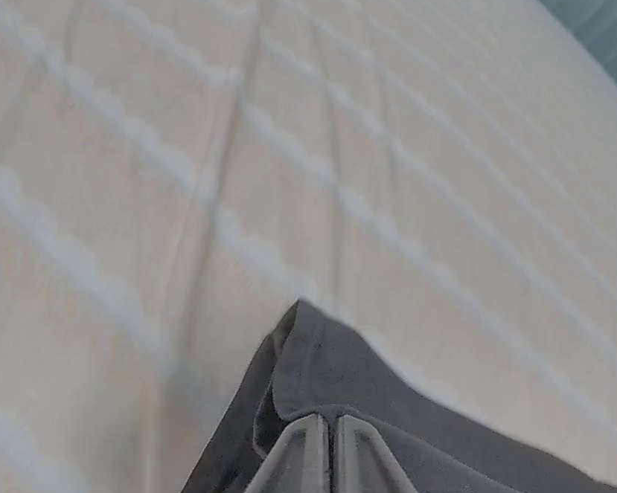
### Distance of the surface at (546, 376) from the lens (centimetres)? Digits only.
26.4

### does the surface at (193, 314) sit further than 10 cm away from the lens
yes

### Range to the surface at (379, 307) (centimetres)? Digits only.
22.9

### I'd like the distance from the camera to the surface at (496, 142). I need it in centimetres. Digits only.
37.3

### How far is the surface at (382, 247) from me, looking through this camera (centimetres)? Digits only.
24.9

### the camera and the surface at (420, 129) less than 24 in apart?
yes

